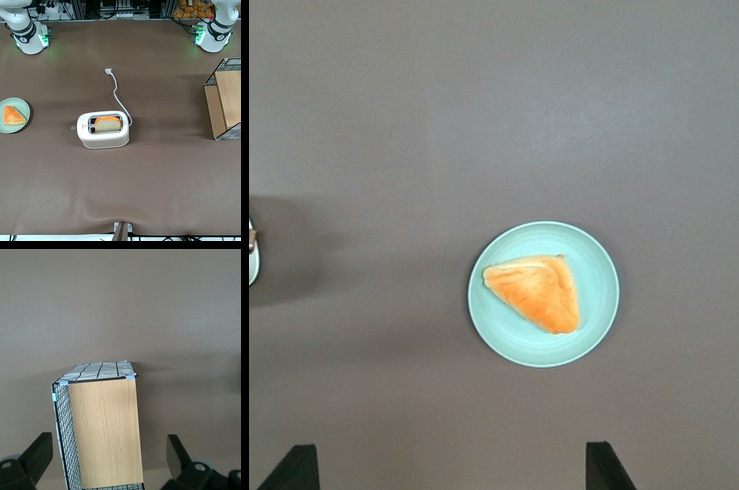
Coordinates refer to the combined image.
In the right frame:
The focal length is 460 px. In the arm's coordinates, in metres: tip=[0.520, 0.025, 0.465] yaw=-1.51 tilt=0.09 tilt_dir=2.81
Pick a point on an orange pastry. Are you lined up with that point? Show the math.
Orange pastry: at (536, 291)
Where the gripper would land: (490, 251)
Offset right in the image: about 0.058 m
Offset up in the image: about -0.049 m
Image right, in the arm's axes = (cos(yaw), sin(yaw)) = (cos(-1.51), sin(-1.51)) = (0.061, -0.998)
Image up, in the arm's axes = (-sin(yaw), cos(yaw)) = (0.998, 0.061)
Move = offset right * image right + offset up * image up = 0.058 * (0.061, -0.998) + (-0.049) * (0.998, 0.061) = (-0.045, -0.061) m
Target = tip + move = (0.520, 0.025) + (-0.045, -0.061) = (0.475, -0.036) m
Distance to move = sqrt((-0.045)^2 + (-0.061)^2) = 0.076 m
Lined up (within 0.02 m)? 0.076 >= 0.02, so no
